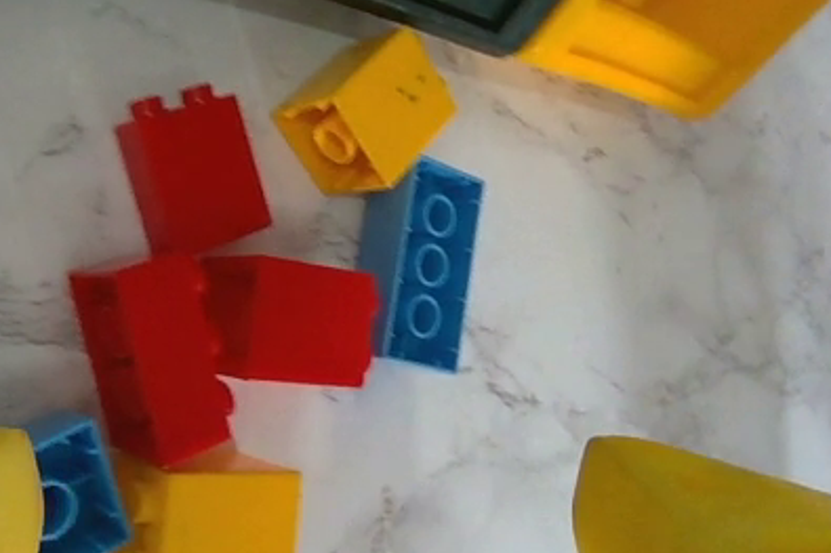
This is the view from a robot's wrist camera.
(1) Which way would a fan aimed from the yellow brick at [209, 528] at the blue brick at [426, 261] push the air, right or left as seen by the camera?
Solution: right
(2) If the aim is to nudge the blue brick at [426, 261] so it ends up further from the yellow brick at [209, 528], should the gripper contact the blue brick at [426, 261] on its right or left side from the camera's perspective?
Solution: left
